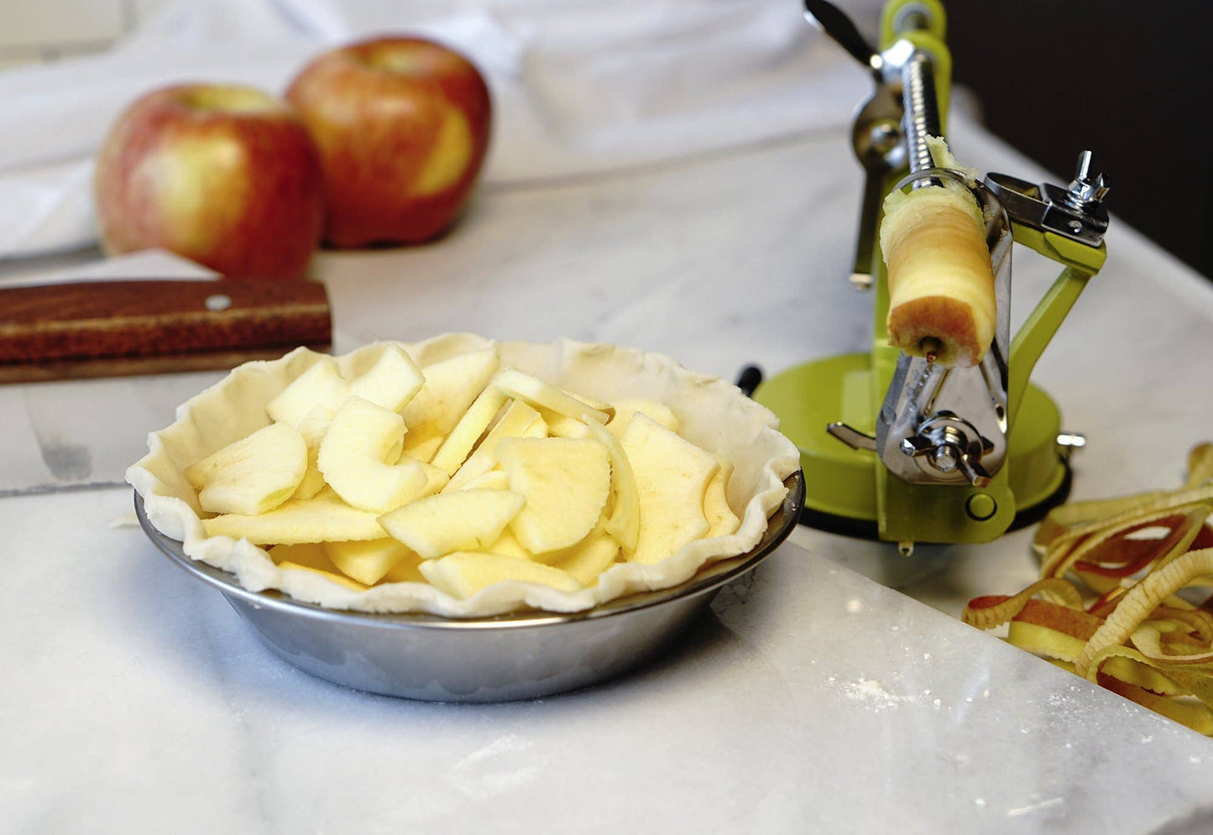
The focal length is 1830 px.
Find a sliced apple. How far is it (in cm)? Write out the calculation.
Position in the image: (300, 524)
Endpoints: (203, 526), (378, 519)
Size in pixels = √((378 - 203)² + (526 - 519)²) = 175 px
Physical size ≈ 6.0 cm
Depth = focal length · physical size / size in pixels = 1830 · 6.0 / 175 = 62.7 cm
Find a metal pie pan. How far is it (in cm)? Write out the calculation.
Position in the image: (479, 641)
Endpoints: (183, 569), (795, 525)
Size in pixels = √((795 - 183)² + (569 - 525)²) = 614 px
Physical size ≈ 20.7 cm
Depth = focal length · physical size / size in pixels = 1830 · 20.7 / 614 = 61.7 cm
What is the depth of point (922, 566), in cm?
81.1
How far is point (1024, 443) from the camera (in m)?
0.821
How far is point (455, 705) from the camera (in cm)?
63.7
